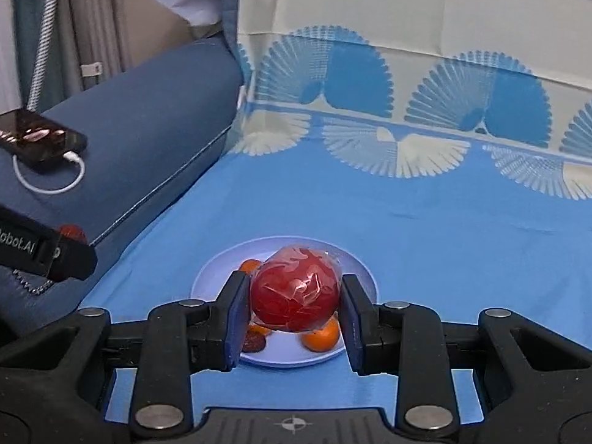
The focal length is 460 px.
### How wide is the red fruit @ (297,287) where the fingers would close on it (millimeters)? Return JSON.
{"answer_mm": 26}

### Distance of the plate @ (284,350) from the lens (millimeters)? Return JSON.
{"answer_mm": 423}

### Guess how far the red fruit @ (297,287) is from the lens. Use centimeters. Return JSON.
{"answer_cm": 12.8}

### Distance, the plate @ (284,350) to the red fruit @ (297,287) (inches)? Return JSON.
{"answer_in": 12.8}

